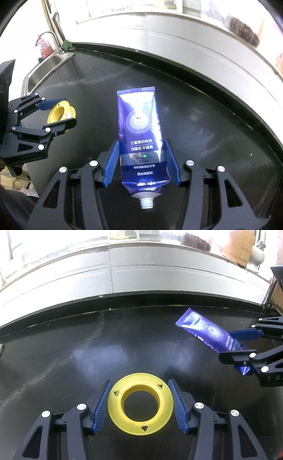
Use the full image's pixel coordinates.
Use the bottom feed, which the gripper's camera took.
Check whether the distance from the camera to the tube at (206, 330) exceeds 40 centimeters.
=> nope
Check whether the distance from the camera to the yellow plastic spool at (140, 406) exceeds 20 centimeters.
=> nope
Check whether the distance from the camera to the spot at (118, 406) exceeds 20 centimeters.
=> nope
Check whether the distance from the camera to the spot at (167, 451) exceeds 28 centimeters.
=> nope
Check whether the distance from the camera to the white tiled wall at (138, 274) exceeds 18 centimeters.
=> yep
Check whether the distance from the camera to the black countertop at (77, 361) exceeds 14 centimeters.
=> yep
